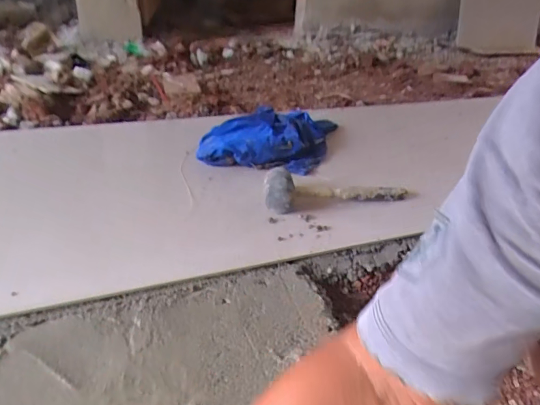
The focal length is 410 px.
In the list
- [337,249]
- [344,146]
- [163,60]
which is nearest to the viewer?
[337,249]

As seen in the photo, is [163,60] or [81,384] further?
[163,60]

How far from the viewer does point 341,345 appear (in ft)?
0.845

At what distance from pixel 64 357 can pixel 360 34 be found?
183.4cm

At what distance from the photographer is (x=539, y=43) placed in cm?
219.9

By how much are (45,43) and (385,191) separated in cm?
164.1

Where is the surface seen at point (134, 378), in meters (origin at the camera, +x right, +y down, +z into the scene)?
(-0.163, 0.212, 0.494)

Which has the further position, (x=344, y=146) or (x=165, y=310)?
(x=344, y=146)

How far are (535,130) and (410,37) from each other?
7.057 feet

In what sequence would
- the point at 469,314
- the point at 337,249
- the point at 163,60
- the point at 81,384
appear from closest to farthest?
the point at 469,314
the point at 81,384
the point at 337,249
the point at 163,60

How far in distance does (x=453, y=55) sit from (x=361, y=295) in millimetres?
1687

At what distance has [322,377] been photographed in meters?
0.241

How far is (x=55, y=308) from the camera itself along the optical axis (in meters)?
0.570

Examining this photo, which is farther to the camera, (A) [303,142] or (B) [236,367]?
(A) [303,142]

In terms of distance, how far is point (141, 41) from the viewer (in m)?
1.739

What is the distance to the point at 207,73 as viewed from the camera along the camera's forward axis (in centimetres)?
153.1

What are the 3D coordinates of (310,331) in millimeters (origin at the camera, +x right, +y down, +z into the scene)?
(56, 178, 565)

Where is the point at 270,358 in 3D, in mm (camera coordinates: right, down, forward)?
(0, 201, 528)

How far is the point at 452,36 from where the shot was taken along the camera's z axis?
2.093 meters

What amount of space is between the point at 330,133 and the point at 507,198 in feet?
2.856

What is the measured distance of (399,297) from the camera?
24.2cm

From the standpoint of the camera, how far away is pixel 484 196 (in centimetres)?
21.3

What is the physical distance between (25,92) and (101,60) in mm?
685
